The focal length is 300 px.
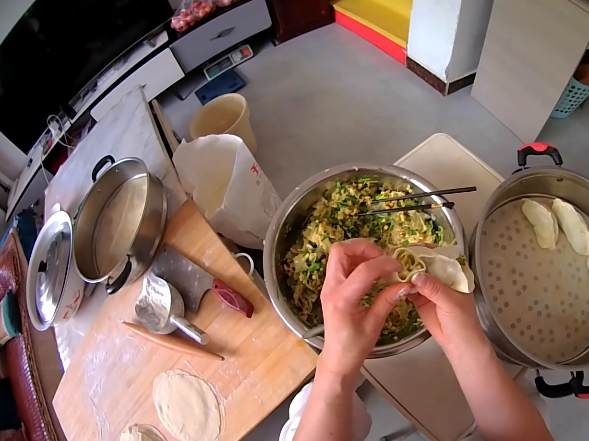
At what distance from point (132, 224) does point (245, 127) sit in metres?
0.614

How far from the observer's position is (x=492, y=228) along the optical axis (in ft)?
1.413

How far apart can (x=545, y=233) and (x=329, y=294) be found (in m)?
0.390

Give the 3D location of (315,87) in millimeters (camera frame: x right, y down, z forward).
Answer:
(77, -711, 1471)

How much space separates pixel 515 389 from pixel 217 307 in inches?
20.92

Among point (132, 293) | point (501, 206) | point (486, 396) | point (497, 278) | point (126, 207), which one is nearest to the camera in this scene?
point (486, 396)

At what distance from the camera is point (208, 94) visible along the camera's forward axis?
5.304 feet

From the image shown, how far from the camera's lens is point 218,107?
1128 mm

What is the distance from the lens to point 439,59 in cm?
108.4

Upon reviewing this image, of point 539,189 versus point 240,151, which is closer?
point 539,189

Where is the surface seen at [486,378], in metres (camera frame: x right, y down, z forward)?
(0.210, 0.184, 0.249)

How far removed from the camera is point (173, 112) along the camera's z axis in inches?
67.88

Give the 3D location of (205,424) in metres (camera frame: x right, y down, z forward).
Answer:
(-0.206, 0.388, 0.468)

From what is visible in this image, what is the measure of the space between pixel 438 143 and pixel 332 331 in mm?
520

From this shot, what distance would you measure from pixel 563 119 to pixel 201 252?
1.672 meters

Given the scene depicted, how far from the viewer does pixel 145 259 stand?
656 mm

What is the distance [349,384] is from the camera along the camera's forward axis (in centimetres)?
28.8

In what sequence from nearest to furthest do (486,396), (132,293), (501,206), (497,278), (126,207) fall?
(486,396) < (497,278) < (501,206) < (132,293) < (126,207)

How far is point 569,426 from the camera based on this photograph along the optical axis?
1.684 feet

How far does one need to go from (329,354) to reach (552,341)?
0.379 meters

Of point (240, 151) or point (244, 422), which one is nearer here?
point (244, 422)

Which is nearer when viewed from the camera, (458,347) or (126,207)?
(458,347)

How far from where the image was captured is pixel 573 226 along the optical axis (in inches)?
13.64
